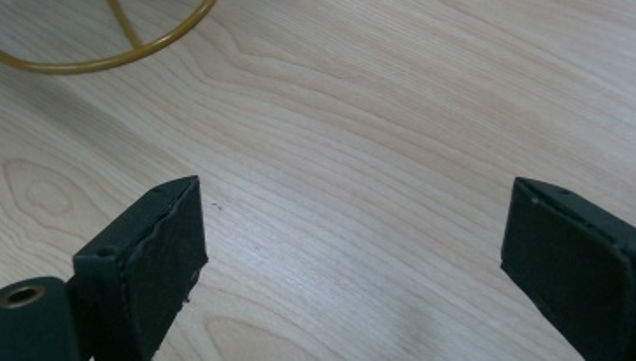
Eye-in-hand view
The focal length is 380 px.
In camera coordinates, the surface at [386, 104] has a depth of 19.4 cm.
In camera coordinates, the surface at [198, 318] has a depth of 14.5 cm.
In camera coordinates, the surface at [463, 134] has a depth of 18.5 cm.
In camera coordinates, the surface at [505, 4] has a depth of 23.1 cm.
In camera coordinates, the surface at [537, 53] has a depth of 21.1 cm.
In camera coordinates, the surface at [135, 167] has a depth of 17.7 cm.
